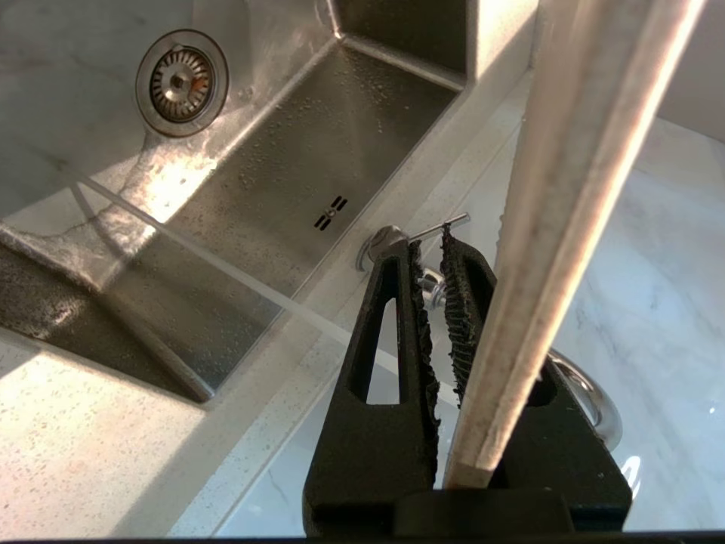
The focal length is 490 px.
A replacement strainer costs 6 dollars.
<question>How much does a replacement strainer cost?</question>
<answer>A replacement strainer costs 6 dollars.</answer>
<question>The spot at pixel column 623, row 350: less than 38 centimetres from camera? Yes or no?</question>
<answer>no</answer>
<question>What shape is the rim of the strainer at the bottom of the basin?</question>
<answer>Round, like a ring</answer>
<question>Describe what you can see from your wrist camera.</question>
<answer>A metal sink is set into a pale speckled countertop, with a chrome tap beside it and a white marbled surface behind. Your black gripper fingers reach in from the bottom edge, and a long pale bar runs from near them up to the top of the view. Bright light falls across parts of the sink and counter.</answer>
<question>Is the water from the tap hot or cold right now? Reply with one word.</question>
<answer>Unknown</answer>
